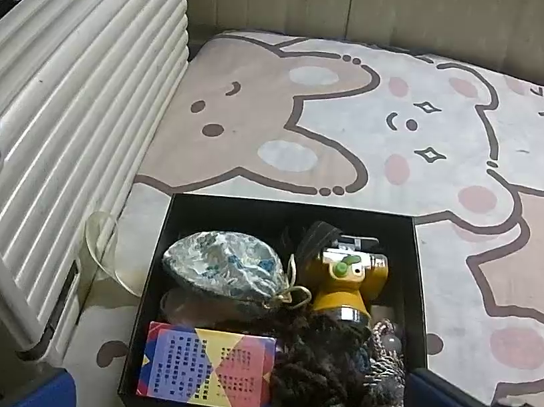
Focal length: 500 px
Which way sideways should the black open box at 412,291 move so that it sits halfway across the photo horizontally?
Left

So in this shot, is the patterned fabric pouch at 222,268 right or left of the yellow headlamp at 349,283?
Left

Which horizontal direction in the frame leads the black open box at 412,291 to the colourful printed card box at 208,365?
Left

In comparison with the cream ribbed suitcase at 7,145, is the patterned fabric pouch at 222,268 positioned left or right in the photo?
Right

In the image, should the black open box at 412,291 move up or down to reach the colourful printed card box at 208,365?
Down

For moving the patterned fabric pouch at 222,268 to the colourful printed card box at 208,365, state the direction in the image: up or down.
Down

